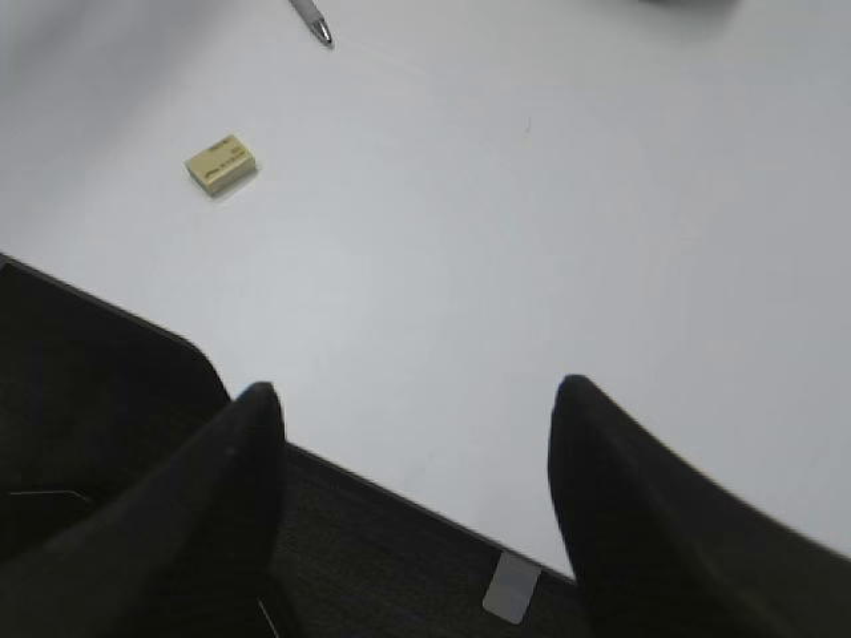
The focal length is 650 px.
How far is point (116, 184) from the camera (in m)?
0.37
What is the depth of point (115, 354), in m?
1.00
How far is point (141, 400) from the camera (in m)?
0.98
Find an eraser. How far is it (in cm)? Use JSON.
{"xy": [226, 162], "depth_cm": 36.5}
